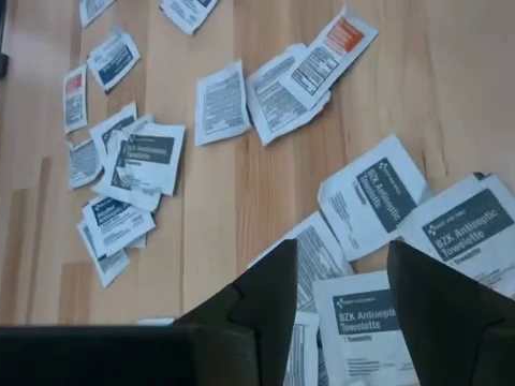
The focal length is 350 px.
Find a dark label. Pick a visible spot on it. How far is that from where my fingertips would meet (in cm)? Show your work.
Where the fingertips would meet: at (344, 253), depth ≈ 10.9 cm
Dark label: at (477, 219), depth ≈ 16.6 cm
Ahead = object depth − fingertip depth = 16.6 − 10.9 = 5.7 cm
Right of the fingertips ≈ 6.9 cm
Down from the fingertips ≈ -0.7 cm
Total distance = √(ahead² + right² + down²) = √(5.7² + 6.9² + (-0.7)²) = 9.0 cm
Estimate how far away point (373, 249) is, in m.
0.183
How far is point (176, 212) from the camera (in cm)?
24.6
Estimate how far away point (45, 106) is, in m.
0.339
